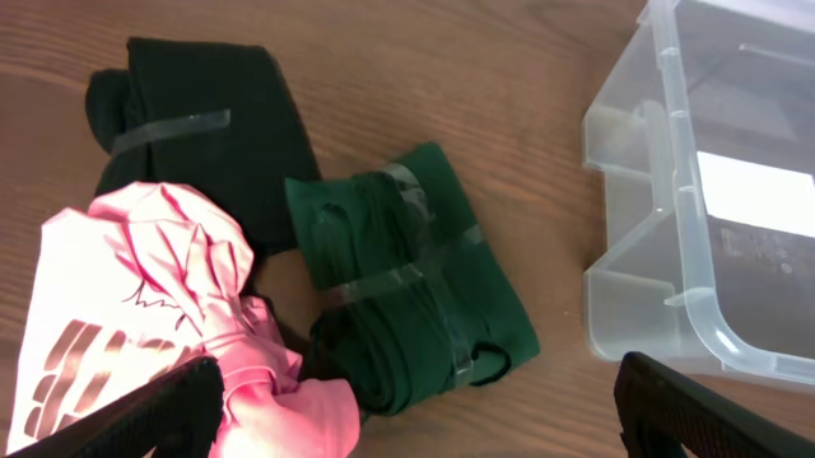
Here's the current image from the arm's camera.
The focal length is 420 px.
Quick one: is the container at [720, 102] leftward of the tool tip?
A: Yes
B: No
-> B
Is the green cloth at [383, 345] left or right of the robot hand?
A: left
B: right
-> A
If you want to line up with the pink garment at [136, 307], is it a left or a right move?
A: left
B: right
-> A
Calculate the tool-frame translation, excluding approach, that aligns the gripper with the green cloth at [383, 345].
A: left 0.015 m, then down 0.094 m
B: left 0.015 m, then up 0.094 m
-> A
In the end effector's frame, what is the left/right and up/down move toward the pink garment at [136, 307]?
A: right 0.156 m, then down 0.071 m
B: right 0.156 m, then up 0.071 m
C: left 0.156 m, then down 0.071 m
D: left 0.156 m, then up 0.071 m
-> C
